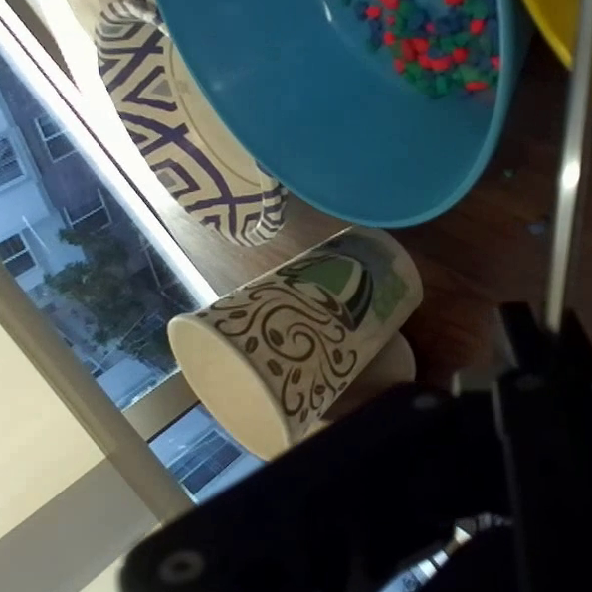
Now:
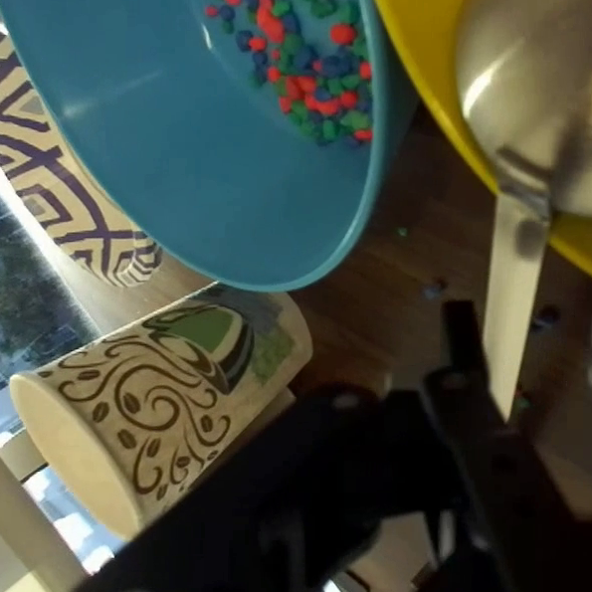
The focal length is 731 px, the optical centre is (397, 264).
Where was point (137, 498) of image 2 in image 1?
[285, 419]
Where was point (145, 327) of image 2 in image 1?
[279, 275]
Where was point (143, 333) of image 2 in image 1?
[278, 280]
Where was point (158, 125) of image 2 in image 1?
[289, 92]
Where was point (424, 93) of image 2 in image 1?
[548, 31]
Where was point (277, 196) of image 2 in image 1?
[396, 147]
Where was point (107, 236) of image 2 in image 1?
[232, 202]
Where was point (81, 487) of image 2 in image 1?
[229, 418]
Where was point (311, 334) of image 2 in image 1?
[422, 280]
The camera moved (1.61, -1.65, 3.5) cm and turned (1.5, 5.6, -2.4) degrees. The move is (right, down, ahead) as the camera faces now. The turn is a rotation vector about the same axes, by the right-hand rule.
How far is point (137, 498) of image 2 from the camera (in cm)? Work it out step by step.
Same point in image 1: (285, 419)
Lens distortion: small
Without the rotation = (285, 419) rotated by (-1.5, -5.6, 2.4) degrees = (203, 436)
Disparity in x = 203 - 137 = 66 px
Pixels from centre = 203 - 397 = -194 px
Depth = (focal length * move right - pixels from centre * move ahead) / disparity = (731 * 1.61 - (-194) * 3.5) / 66 = (1176.91 - (-679)) / 66 = 1855.91 / 66 = 28.1 cm
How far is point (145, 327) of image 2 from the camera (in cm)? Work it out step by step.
Same point in image 1: (279, 275)
Lens distortion: small
Without the rotation = (279, 275) rotated by (-1.5, -5.6, 2.4) degrees = (203, 288)
Disparity in x = 203 - 145 = 58 px
Pixels from centre = 203 - 397 = -194 px
Depth = (focal length * move right - pixels from centre * move ahead) / disparity = (731 * 1.61 - (-194) * 3.5) / 58 = (1176.91 - (-679)) / 58 = 1855.91 / 58 = 32.0 cm
